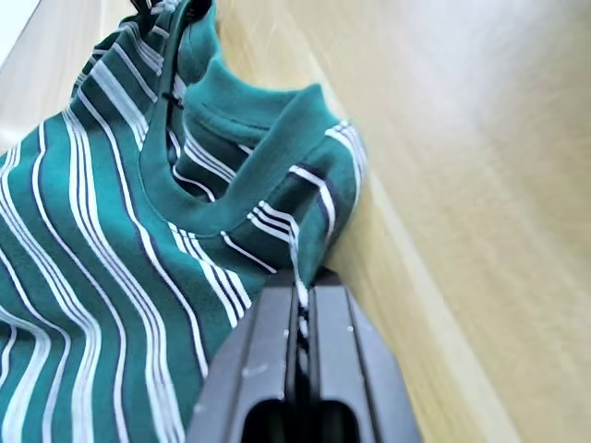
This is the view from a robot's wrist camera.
<question>Estimate how far the collar near x=231, y=194 lies from the spot at x=163, y=413 in the physical scene.</question>
<answer>Around 3.2 inches</answer>
<question>What is the distance between the camera and the collar near x=231, y=194?</question>
<answer>Around 4.2 inches</answer>
<question>Taking 9 inches as the threshold, is the spot at x=163, y=413 beyond it from the camera? Yes or no?</question>
<answer>No</answer>
